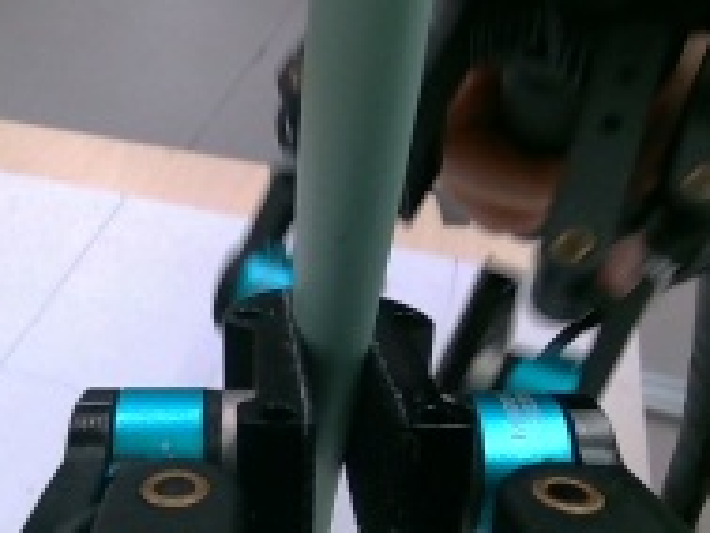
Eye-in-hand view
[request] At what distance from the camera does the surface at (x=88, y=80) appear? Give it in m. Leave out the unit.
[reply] 2.032
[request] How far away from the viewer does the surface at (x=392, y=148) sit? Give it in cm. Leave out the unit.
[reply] 8.5
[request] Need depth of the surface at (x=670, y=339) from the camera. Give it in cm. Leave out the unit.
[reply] 148.8
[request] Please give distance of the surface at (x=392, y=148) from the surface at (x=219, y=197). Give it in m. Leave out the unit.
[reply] 0.560
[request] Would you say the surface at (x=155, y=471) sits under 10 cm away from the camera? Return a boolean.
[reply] True
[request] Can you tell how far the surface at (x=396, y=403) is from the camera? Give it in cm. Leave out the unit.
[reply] 8.7
